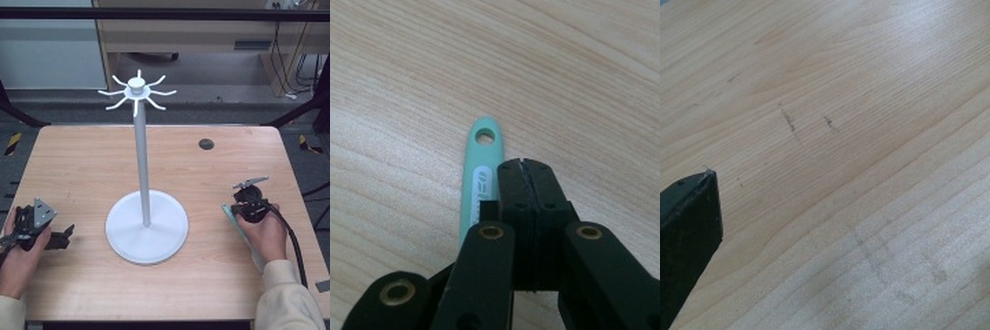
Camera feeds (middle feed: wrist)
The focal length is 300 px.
(1) Figure out whether the slim mint-green plastic utensil handle near (x=477, y=176) or the point at (x=495, y=40) is nearer the camera. Answer in a sentence.
Solution: The nearer one is the slim mint-green plastic utensil handle near (x=477, y=176).
(2) So how far away from us is the point at (x=335, y=59) in this picture? A rough figure will do. Answer in a sentence.
Solution: It's about 132 millimeters away.
(3) the depth at the point at (x=612, y=246)? A rough figure will do. Tell me briefly.
Solution: Maybe 65 millimeters.
(4) How far into the scene is the point at (x=332, y=303), counting from the camera? A rough figure will do. Tell me briefly.
Solution: Roughly 103 millimeters.
(5) What's the z-distance of the point at (x=556, y=66) from the camera? A rough figure will do. Tell me briefly.
Solution: Estimated at 132 millimeters.
(6) What's the distance to the point at (x=559, y=140) from the camera position? A rough figure will do. Tell me briefly.
Solution: Approximately 122 millimeters.
(7) How far are the point at (x=332, y=303) and the slim mint-green plastic utensil handle near (x=477, y=176) from each other? A rough figure will do. Tell me briefly.
Solution: Looks like 68 millimeters.
(8) Is the separation between the point at (x=554, y=124) and the camera under 50 millimeters?
Solution: no
